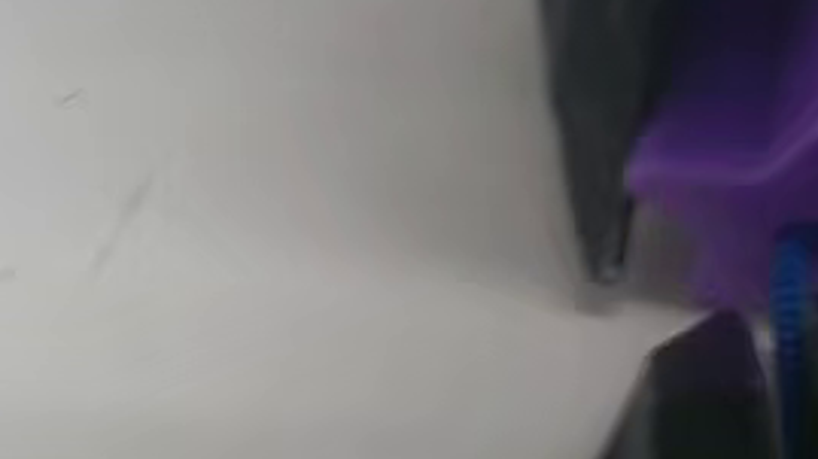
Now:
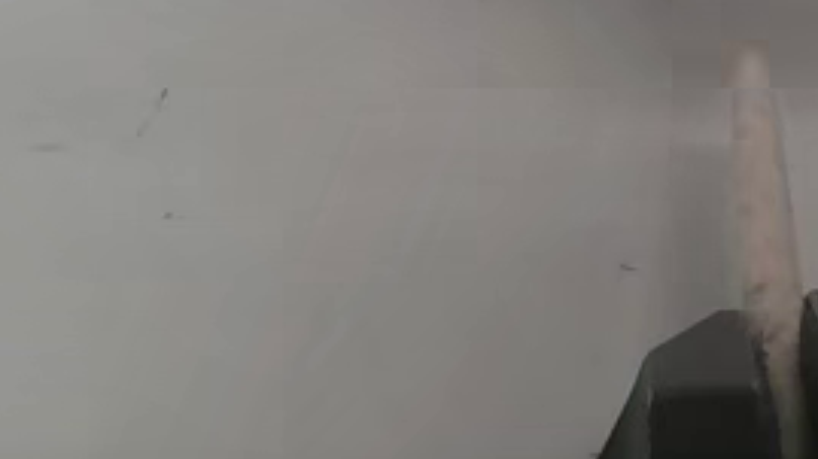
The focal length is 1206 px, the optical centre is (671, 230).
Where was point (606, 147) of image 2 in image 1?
hidden
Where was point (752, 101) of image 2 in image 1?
out of view
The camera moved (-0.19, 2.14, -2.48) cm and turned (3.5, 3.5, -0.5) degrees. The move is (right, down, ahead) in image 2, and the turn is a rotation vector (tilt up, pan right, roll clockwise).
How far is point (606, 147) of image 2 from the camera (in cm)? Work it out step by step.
Match in image 1: hidden, so can't triangulate
Depth by eye ≈ 13.3 cm
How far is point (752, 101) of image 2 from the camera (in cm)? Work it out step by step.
Match in image 1: out of view, so can't triangulate
Depth by eye ≈ 13.3 cm
